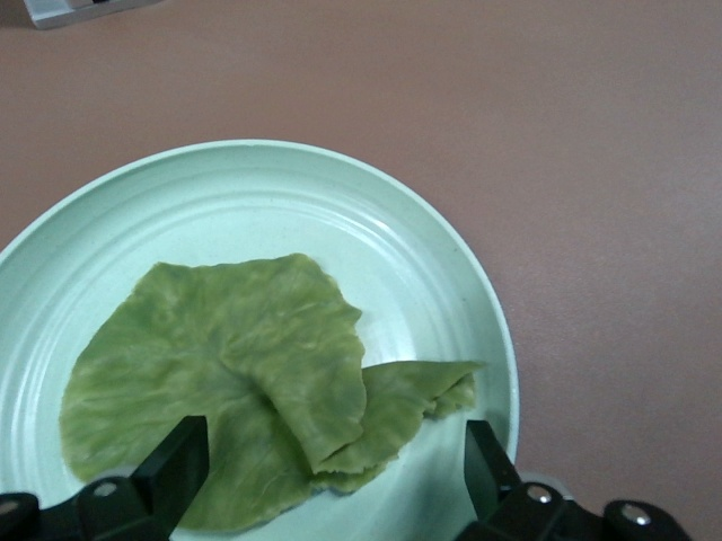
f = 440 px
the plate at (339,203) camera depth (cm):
19.7
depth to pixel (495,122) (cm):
24.3
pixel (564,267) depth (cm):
20.6
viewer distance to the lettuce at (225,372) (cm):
16.2
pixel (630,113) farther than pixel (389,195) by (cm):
6.3
